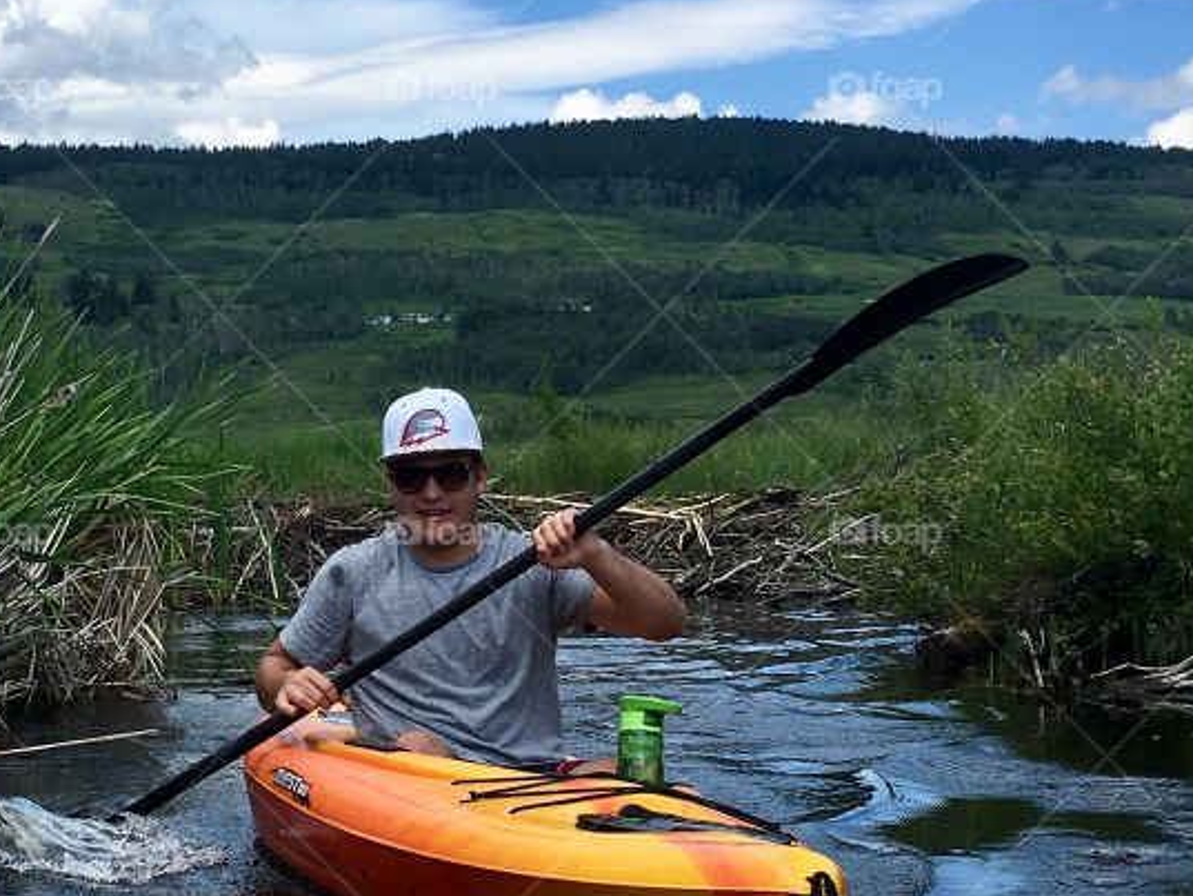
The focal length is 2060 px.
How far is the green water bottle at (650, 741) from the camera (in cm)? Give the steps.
Opposite edges: (648, 695), (648, 786)
True size ≈ 26.0 cm
Size in pixels = 786 - 695 = 91 px
Distance = focal length × true size / size in pixels = 2060 × 26.0 / 91 = 588.6 cm
